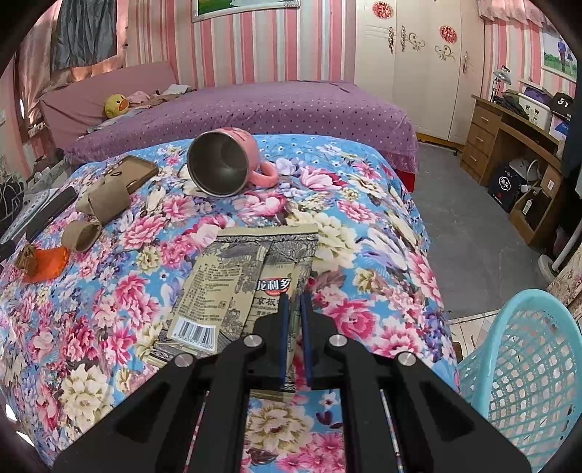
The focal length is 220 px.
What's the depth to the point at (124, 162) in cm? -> 33.8 cm
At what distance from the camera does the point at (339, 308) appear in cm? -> 14.4 cm
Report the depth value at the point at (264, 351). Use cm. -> 7.6 cm
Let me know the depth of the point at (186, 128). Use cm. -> 82.4 cm
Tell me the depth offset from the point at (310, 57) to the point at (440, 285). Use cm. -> -128.6 cm
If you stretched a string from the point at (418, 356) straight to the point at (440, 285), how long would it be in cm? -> 79.4 cm
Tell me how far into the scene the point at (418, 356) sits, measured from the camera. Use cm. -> 11.2 cm
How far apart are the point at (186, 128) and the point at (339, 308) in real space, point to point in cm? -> 99.8 cm
